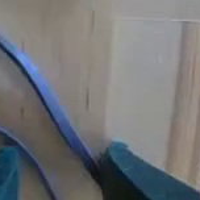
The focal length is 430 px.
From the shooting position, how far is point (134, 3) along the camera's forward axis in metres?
0.10

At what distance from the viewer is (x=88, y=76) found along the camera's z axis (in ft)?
0.35

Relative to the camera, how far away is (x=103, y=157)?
0.11 metres

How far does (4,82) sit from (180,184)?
47mm

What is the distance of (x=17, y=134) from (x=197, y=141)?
0.150 feet

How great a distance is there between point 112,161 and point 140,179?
12 millimetres

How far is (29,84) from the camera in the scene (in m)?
0.10

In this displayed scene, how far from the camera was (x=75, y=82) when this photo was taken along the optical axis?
106 mm

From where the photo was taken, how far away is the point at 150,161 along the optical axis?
0.11 meters

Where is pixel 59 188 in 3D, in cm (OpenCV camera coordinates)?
(-1.1, 2.3, 11.0)

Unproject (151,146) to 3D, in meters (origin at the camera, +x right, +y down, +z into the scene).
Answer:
(0.013, 0.012, 0.113)

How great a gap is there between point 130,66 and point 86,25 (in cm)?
1.5

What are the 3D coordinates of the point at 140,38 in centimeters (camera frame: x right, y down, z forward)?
(0.9, -1.5, 10.7)

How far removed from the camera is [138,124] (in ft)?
0.36

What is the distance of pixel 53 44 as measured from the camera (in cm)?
10.3

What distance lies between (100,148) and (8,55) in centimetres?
3.3

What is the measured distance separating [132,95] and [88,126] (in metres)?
0.01

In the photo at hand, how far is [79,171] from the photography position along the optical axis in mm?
110
